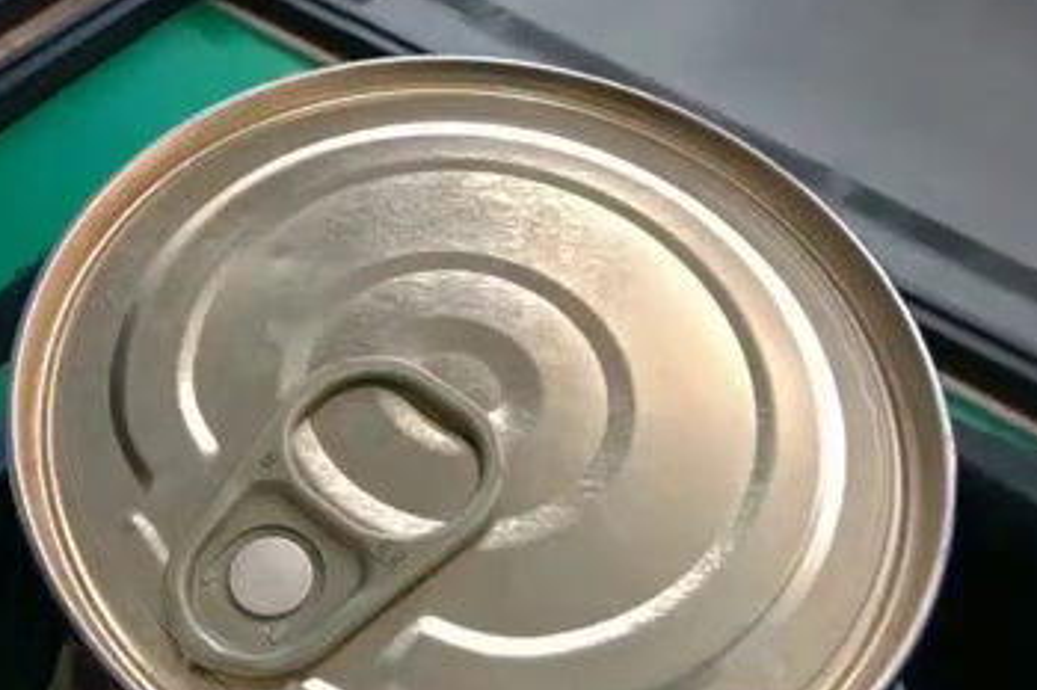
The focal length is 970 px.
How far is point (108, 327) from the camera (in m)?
0.093
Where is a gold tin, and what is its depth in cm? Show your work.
Location: (484, 451)
Opposite edges: (13, 435), (946, 435)
Span in pixels = 946 − 13 = 933 px
True span ≈ 8.3 cm
Depth = focal length × true span ÷ span in pixels = 970 × 8.3 ÷ 933 = 8.6 cm
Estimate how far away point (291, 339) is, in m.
0.093
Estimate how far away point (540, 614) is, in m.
0.080
